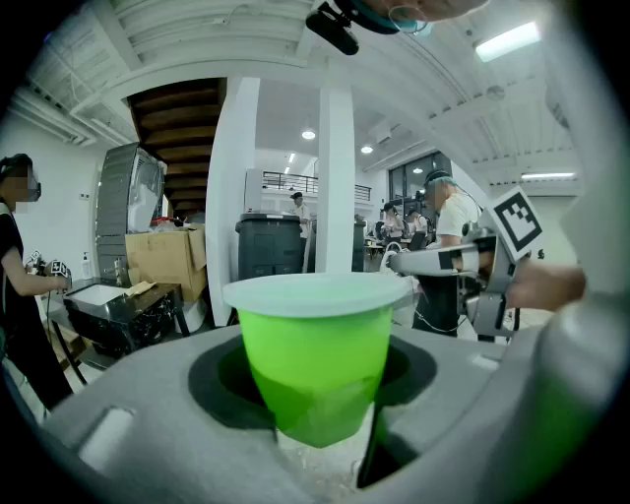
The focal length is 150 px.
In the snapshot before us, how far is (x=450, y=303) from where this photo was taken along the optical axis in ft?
0.511

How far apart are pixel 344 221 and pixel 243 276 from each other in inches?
35.92

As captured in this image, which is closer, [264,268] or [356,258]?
[264,268]

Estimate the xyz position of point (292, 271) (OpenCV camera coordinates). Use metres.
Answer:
(-0.205, 0.186, 1.297)

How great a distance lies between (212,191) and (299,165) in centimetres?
546.1

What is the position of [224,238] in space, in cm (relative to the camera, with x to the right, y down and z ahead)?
(-78.0, -9.9, 115.7)

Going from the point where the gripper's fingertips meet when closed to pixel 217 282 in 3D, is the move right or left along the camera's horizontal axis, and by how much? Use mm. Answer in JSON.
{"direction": "left", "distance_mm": 750}

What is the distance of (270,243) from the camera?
3.902ft

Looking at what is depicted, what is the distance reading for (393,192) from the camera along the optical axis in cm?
659.6

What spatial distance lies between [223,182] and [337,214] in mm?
928

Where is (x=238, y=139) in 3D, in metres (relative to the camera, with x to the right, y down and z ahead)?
(-0.824, -1.186, 1.264)

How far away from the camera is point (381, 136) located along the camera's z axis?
4423 millimetres

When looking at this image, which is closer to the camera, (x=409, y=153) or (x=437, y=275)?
(x=437, y=275)

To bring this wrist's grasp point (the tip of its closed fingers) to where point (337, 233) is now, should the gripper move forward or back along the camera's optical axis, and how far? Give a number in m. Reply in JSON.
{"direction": "forward", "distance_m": 0.911}

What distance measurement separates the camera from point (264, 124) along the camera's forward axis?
4160 mm

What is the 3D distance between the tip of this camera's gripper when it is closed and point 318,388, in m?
0.056

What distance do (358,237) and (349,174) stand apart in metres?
0.735

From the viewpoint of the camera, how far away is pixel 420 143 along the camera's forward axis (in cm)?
405.5

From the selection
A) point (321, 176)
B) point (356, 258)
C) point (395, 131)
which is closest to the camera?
point (321, 176)

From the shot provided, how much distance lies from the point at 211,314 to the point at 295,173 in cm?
569.7

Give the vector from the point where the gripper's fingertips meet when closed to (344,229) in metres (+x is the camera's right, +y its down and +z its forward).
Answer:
(0.189, -0.197, 0.922)

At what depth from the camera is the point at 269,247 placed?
1189 millimetres

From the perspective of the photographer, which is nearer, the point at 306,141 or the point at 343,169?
the point at 343,169

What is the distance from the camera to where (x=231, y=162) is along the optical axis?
3.863 ft

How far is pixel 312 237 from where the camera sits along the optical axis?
5.595 feet

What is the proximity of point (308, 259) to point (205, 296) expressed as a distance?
120.4 centimetres

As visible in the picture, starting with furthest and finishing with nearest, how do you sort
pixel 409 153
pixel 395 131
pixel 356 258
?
pixel 409 153 → pixel 395 131 → pixel 356 258
